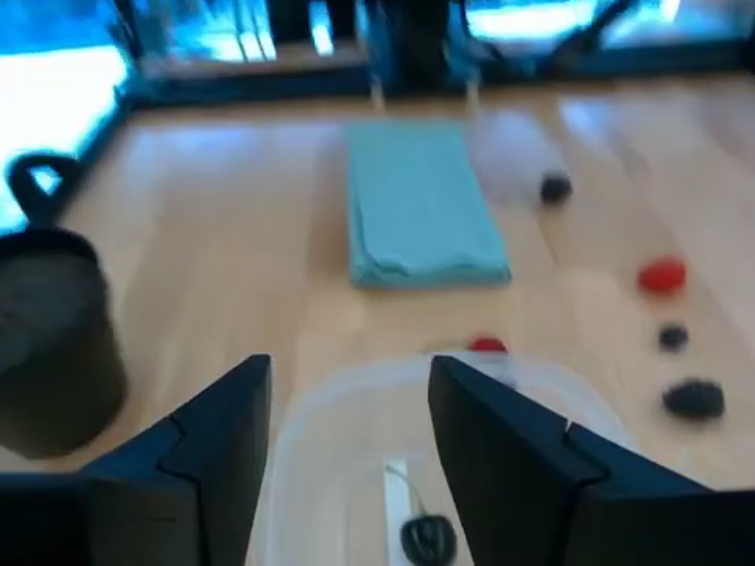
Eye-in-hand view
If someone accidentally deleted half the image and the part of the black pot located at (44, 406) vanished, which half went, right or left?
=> left
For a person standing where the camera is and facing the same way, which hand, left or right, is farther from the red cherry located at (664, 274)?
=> left
